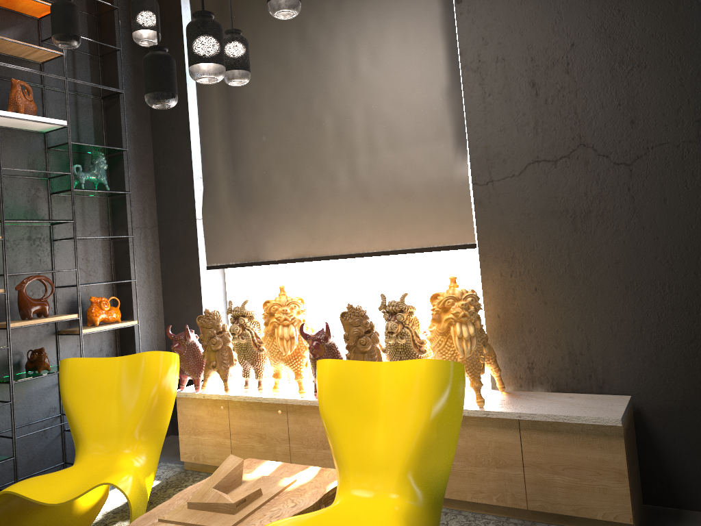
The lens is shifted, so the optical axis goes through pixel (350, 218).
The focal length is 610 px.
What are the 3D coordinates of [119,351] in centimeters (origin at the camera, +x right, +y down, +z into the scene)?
(-181, 104, 475)

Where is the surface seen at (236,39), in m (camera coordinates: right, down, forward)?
(-0.49, -0.77, 2.58)

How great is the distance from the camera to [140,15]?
266 cm

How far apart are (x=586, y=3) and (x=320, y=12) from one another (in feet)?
5.94

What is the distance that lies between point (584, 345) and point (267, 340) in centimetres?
173

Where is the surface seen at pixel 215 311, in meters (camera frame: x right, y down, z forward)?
(-0.87, 0.60, 3.92)

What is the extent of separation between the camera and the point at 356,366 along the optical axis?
2563 millimetres

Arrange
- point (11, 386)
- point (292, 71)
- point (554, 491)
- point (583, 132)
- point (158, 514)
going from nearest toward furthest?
point (158, 514) → point (554, 491) → point (583, 132) → point (11, 386) → point (292, 71)

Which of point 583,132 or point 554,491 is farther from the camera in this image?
point 583,132

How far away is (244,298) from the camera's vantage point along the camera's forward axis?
5.80 metres

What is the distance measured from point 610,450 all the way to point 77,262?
11.5ft

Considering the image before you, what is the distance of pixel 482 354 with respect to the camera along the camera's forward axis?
9.84ft

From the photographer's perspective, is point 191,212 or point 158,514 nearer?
point 158,514

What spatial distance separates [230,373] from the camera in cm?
416

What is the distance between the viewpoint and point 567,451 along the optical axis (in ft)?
9.01

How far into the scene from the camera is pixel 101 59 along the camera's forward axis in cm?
489

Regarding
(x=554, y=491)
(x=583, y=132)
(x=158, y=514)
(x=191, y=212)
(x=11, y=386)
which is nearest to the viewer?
(x=158, y=514)

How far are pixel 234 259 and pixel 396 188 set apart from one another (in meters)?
1.45

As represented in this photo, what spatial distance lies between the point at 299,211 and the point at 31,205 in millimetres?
1884

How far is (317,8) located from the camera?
4.19 m

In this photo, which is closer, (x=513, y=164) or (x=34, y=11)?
(x=513, y=164)

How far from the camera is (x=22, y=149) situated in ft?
13.9

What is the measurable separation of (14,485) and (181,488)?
1.16 meters
